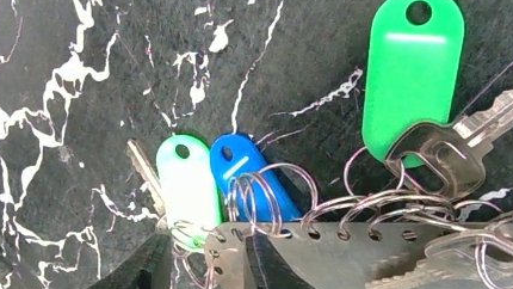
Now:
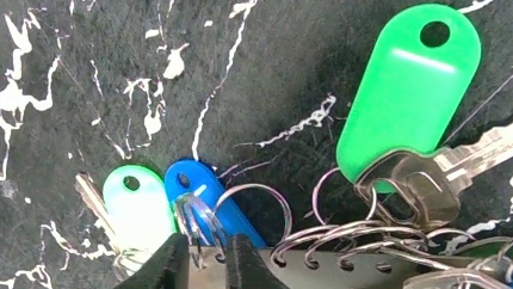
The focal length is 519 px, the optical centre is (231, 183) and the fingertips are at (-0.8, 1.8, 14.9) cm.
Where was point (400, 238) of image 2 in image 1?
[425, 205]
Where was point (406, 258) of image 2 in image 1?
[427, 222]
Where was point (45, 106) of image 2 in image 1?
[103, 77]
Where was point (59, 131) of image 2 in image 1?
[113, 100]
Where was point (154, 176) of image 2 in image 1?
[202, 145]
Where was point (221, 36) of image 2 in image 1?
[262, 13]
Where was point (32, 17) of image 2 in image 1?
out of view
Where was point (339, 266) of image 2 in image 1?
[368, 236]
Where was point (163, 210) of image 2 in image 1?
[208, 178]
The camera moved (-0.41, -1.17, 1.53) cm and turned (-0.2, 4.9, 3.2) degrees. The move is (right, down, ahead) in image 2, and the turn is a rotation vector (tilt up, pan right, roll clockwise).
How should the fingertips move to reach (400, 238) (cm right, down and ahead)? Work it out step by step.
In image 1: (425, 205)
Lens distortion: small
Without the rotation = (425, 205) rotated by (0.2, -4.9, -3.2) degrees = (377, 193)
Shift in y = 193 − 238 = -45 px
Pixels from centre = 193 − 183 = 10 px
Depth = (focal length × move down − pixels from centre × move ahead) / shift = (519 × (-1.17) − 10 × 1.53) / (-45) = (-607.23 − 15.3) / (-45) = -622.53 / (-45) = 13.8 cm
Right of the camera = (x − centre x) × depth / focal length = (400 − 231) × 13.8 / 519 = 4.5 cm
Down from the camera = (y − centre y) × depth / focal length = (238 − 183) × 13.8 / 519 = 1.5 cm
Offset = (right, down, depth) − fingertips = (4.5, 1.5, 13.8) − (-0.8, 1.8, 14.9) = (5.3, -0.3, -1.1) cm
Between the fingers? no
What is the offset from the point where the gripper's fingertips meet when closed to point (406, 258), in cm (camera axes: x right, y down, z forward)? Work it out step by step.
In image 1: (427, 222)
Lens distortion: small
Without the rotation = (427, 222) rotated by (0.2, -4.9, -3.2) degrees = (379, 210)
Shift in y = 210 − 258 = -48 px
Pixels from centre = 210 − 183 = 27 px
Depth = (focal length × move down − pixels from centre × move ahead) / shift = (519 × (-1.17) − 27 × 1.53) / (-48) = (-607.23 − 41.31) / (-48) = -648.54 / (-48) = 13.5 cm
Right of the camera = (x − centre x) × depth / focal length = (406 − 231) × 13.5 / 519 = 4.6 cm
Down from the camera = (y − centre y) × depth / focal length = (258 − 183) × 13.5 / 519 = 2.0 cm
Offset = (right, down, depth) − fingertips = (4.6, 2.0, 13.5) − (-0.8, 1.8, 14.9) = (5.4, 0.2, -1.4) cm
Between the fingers? no
